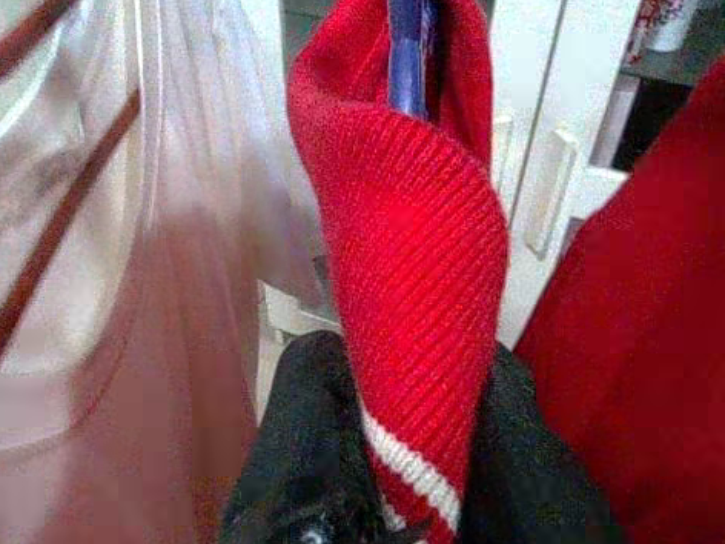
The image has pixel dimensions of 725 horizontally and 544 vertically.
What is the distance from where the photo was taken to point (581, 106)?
2.034ft

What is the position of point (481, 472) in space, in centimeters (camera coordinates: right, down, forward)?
(1.2, 2.0, 6.2)

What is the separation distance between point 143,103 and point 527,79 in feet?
1.451

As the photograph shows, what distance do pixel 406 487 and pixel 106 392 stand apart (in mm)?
229

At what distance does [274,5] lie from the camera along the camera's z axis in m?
0.701

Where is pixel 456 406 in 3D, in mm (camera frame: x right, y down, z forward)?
(10, 14, 62)

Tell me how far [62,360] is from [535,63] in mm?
533

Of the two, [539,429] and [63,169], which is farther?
[63,169]

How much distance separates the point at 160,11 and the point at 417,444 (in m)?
0.293

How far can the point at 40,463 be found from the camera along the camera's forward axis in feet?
0.740

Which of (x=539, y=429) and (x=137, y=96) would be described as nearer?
(x=539, y=429)

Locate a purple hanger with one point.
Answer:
(404, 29)

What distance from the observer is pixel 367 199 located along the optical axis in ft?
0.212

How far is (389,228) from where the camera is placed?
63 mm

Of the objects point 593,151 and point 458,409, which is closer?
point 458,409

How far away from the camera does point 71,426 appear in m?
0.239

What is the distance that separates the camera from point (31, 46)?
20.5 cm

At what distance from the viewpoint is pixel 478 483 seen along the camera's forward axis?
0.201 feet

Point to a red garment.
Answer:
(415, 197)
